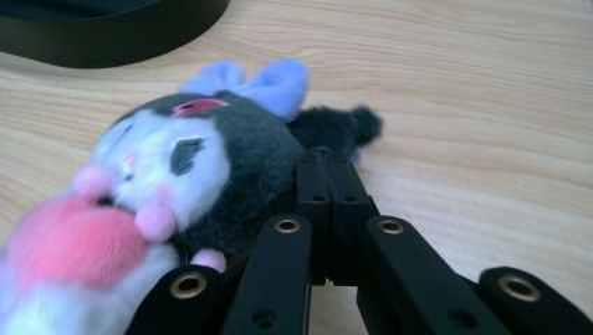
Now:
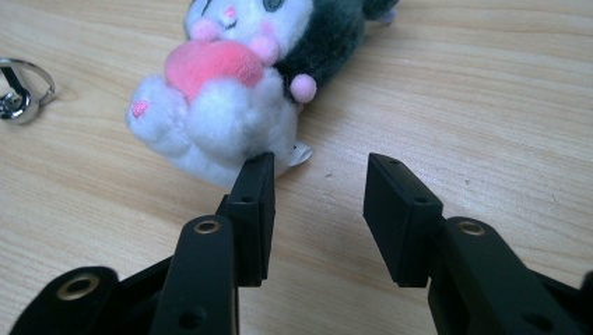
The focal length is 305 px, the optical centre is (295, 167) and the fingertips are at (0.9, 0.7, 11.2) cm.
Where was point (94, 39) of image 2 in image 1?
[12, 150]
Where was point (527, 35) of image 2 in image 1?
[493, 173]
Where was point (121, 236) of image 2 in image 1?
out of view
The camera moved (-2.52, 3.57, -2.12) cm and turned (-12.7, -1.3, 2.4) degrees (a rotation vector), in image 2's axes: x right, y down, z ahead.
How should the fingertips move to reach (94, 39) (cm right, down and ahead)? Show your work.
In image 1: (12, 150)
Lens distortion: small
With the camera's turn undone = (12, 150) rotated by (12.7, 1.3, -2.4) degrees = (14, 93)
Shift in x = 14 - 94 = -80 px
Pixels from centre = 14 - 295 = -281 px
Depth = (focal length * move right - pixels from centre * move ahead) / shift = (305 * (-2.52) - (-281) * (-2.12)) / (-80) = (-768.6 - 595.72) / (-80) = -1364.32 / (-80) = 17.1 cm
Right of the camera: about -11.5 cm
Down from the camera: about -7.2 cm
From the fingertips = (right, down, depth) - fingertips = (-11.5, -7.2, 17.1) - (0.9, 0.7, 11.2) = (-12.4, -7.9, 5.9) cm
If I closed now, would that point be between the fingertips? no
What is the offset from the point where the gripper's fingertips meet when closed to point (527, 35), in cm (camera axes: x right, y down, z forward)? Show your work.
In image 1: (493, 173)
Lens distortion: small
With the camera's turn undone = (493, 173) rotated by (12.7, 1.3, -2.4) degrees = (507, 95)
Shift in y = 95 - 35 = 60 px
Pixels from centre = 95 - 167 = -72 px
Depth = (focal length * move down - pixels from centre * move ahead) / shift = (305 * 3.57 - (-72) * (-2.12)) / 60 = (1088.85 - 152.64) / 60 = 936.21 / 60 = 15.6 cm
Right of the camera = (x - centre x) * depth / focal length = (527 - 295) * 15.6 / 305 = 11.9 cm
Down from the camera = (y - centre y) * depth / focal length = (35 - 167) * 15.6 / 305 = -6.8 cm
From the fingertips = (right, down, depth) - fingertips = (11.9, -6.8, 15.6) - (0.9, 0.7, 11.2) = (11.0, -7.5, 4.4) cm
If I closed now, would that point be between the fingertips? no
